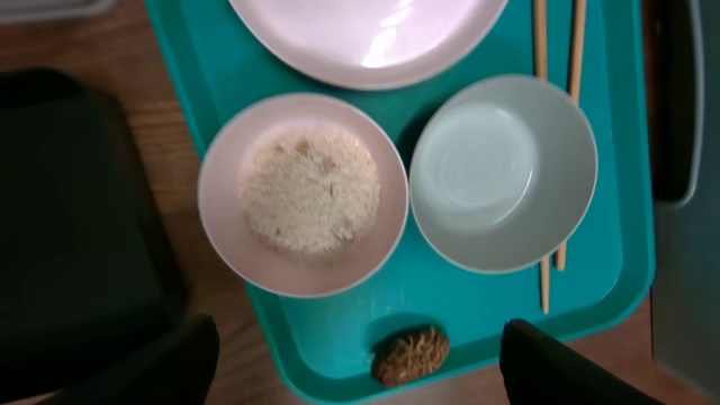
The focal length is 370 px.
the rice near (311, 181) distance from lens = 0.239 meters
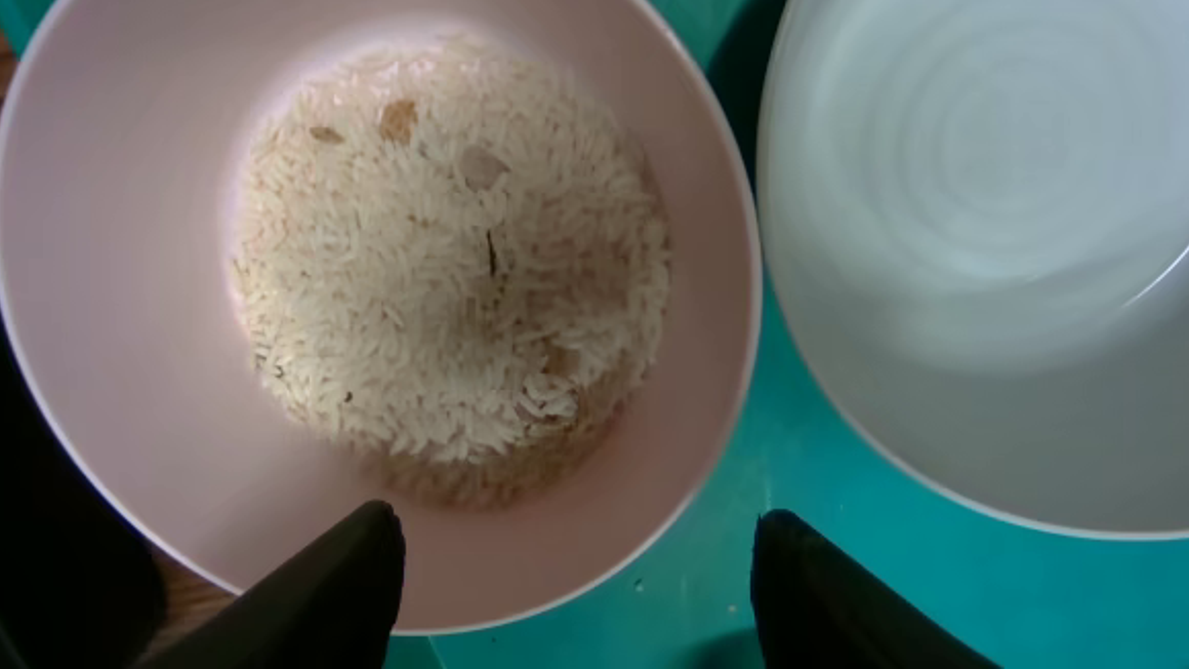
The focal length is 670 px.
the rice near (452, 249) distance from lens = 0.130 meters
